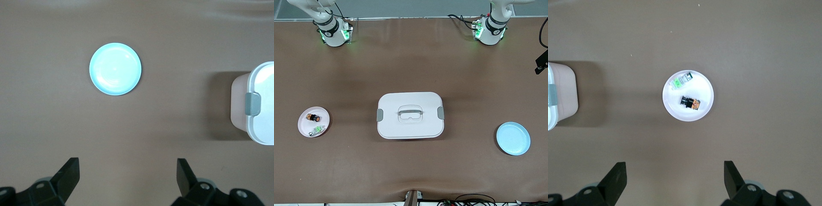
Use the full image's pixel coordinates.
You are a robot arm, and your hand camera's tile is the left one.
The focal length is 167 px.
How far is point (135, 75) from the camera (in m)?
0.603
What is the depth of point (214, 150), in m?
0.626
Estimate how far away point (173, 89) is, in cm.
61.4
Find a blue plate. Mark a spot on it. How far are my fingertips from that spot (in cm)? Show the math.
Where the fingertips would meet: at (127, 167), depth ≈ 16.4 cm
Blue plate: at (115, 68), depth ≈ 60.5 cm
Ahead = object depth − fingertip depth = 60.5 − 16.4 = 44.1 cm
Right of the fingertips ≈ -7.4 cm
Down from the fingertips ≈ -19.5 cm
Straight-line distance = √(ahead² + right² + down²) = √(44.1² + (-7.4)² + (-19.5)²) = 48.8 cm
